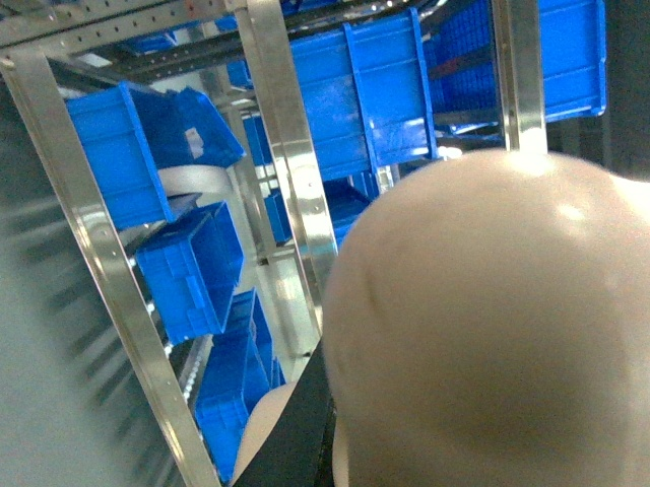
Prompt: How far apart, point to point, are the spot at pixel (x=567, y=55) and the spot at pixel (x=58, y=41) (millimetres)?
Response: 1218 mm

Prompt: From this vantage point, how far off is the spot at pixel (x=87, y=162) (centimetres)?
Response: 99.0 cm

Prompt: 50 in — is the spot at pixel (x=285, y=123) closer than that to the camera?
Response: Yep

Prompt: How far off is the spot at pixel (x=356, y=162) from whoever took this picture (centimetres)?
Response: 103.9 cm

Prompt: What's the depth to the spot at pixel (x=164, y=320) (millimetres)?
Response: 1204 mm

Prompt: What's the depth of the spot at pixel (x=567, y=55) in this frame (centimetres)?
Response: 86.6 cm

